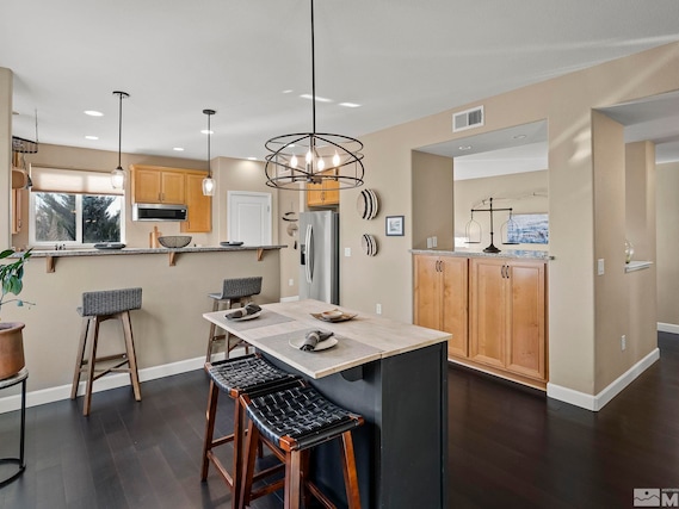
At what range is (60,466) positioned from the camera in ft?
6.98

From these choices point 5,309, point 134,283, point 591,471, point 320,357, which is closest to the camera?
point 320,357

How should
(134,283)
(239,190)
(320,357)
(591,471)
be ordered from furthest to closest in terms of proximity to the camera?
(239,190) > (134,283) > (591,471) > (320,357)

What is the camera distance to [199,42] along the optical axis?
8.26 feet

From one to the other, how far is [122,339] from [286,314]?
1914 millimetres

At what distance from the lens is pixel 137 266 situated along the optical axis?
3.36 meters

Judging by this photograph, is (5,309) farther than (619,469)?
Yes

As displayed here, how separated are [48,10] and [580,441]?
4.18 m

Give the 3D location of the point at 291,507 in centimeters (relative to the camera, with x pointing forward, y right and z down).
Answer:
(141, -18, 95)

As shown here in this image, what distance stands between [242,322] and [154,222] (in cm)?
473

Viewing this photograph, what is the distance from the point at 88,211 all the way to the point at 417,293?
498 centimetres

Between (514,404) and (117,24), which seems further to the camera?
(514,404)

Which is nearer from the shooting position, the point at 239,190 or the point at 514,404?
the point at 514,404

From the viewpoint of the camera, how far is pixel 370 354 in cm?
153

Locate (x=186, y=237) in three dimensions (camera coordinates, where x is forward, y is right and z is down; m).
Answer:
(3.62, -1.49, -0.16)

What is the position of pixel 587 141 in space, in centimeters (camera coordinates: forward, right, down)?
(297, 190, -87)

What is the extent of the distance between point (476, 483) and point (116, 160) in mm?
6194

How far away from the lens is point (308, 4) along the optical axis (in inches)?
84.2

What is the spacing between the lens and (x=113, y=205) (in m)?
5.78

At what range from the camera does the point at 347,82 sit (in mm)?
3240

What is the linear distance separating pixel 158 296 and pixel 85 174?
3.25m

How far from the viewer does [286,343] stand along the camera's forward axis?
1.70m

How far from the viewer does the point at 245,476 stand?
171cm
